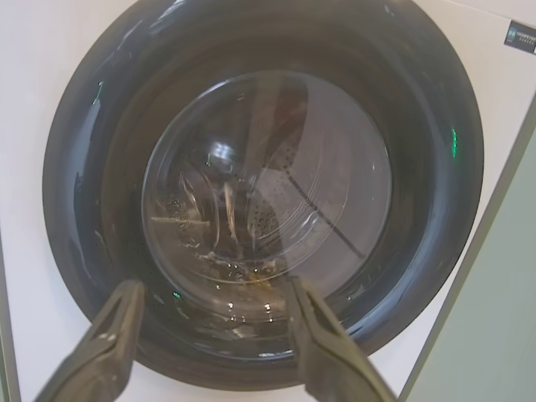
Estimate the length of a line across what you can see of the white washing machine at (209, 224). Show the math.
Physical span: about 54.3 cm
Edge pixels: (0, 224), (475, 224)
Span in the image = 475 - 0 = 475 px
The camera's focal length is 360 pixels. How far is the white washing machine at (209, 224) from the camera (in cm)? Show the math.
Distance from the camera = focal length * physical span / span in the image = 360 * 54.3 / 475 = 41.2 cm
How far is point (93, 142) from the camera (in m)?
0.340
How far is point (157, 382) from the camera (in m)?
0.508
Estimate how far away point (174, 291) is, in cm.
45.3
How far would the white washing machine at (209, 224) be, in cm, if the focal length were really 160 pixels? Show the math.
Distance from the camera = focal length * physical span / span in the image = 160 * 54.3 / 475 = 18.3 cm
